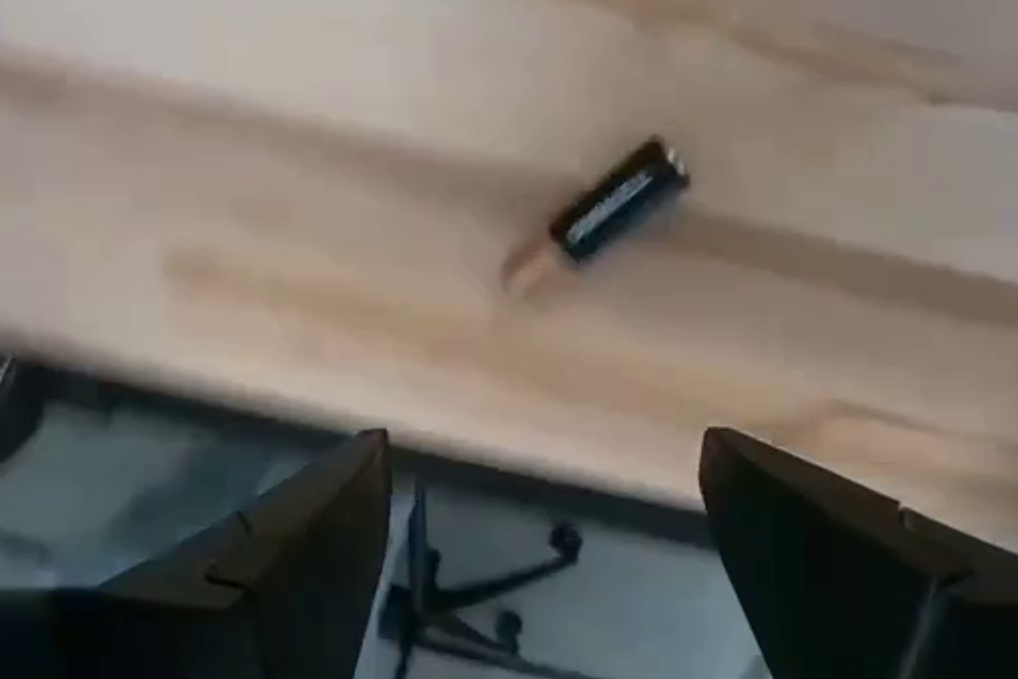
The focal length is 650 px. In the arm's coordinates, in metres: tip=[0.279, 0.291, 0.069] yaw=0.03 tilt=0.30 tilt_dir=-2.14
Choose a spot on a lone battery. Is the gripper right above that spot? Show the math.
Lone battery: pixel (620, 203)
Where the gripper would land: (589, 264)
Gap right in the image ~ 0.007 m
Gap up in the image ~ 0.018 m
Image right, in the arm's axes = (cos(yaw), sin(yaw)) = (cos(0.03), sin(0.03)) = (1.000, 0.030)
Image up, in the arm's axes = (-sin(yaw), cos(yaw)) = (-0.030, 1.000)
Move = gap right * image right + gap up * image up = 0.007 * (1.000, 0.030) + 0.018 * (-0.030, 1.000) = (0.006, 0.018) m
Target = tip + move = (0.279, 0.291) + (0.006, 0.018) = (0.285, 0.309) m
Distance to move = sqrt(0.006**2 + 0.018**2) = 0.019 m
Lined up (within 0.02 m)? 0.019 < 0.02, so yes
